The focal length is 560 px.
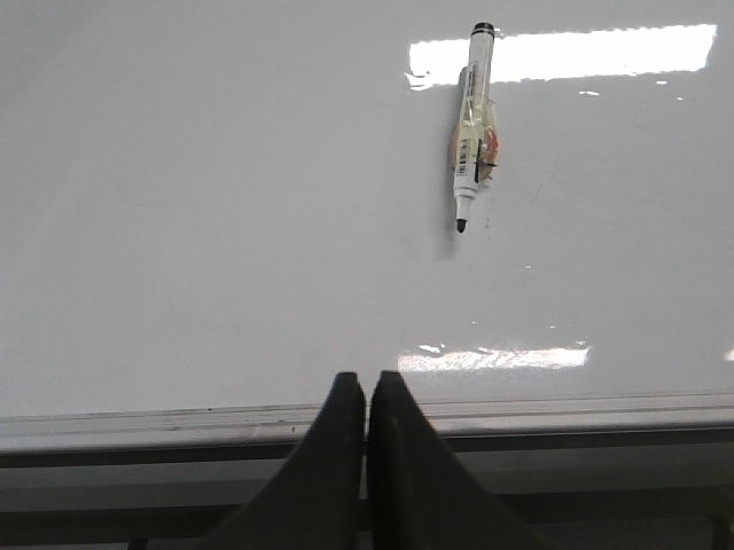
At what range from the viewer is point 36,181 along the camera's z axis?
361mm

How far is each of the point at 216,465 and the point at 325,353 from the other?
0.279 ft

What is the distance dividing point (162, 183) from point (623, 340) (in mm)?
297

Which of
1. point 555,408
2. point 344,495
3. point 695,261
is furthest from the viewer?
point 695,261

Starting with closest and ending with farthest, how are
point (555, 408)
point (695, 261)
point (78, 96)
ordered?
point (555, 408), point (695, 261), point (78, 96)

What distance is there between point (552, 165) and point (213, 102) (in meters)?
0.226

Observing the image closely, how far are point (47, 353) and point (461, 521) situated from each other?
329 mm

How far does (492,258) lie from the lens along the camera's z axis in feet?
1.139

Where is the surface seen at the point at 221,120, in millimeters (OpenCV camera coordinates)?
(-96, -87, 374)

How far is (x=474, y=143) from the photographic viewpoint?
0.343 metres

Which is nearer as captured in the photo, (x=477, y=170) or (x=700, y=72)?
(x=477, y=170)

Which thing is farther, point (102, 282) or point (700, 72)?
point (700, 72)

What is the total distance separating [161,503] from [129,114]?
0.240m

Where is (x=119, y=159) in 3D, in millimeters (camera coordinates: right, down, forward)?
(-159, -59, 365)

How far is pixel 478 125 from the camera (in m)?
0.351

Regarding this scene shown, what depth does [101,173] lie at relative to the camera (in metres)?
0.362

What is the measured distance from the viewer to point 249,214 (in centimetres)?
35.5

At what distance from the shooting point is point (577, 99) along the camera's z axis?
0.380m

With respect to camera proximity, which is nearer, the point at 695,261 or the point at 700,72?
the point at 695,261

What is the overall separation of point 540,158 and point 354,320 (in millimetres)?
159

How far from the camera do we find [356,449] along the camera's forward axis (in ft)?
0.280

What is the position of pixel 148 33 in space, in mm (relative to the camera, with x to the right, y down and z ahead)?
(-151, -150, 392)

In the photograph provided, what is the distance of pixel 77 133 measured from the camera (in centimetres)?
37.1
